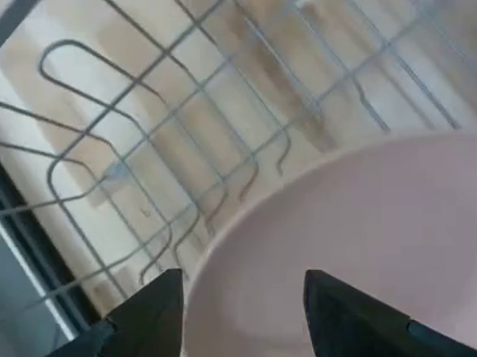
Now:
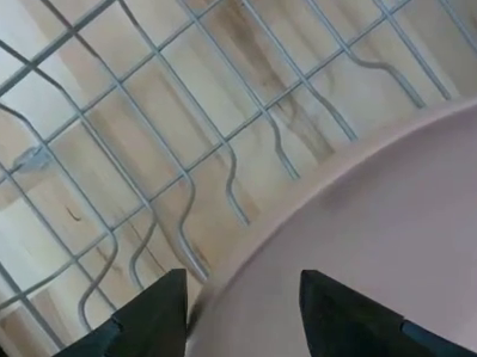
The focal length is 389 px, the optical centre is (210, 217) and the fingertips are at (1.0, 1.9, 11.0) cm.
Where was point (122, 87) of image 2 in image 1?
[175, 116]
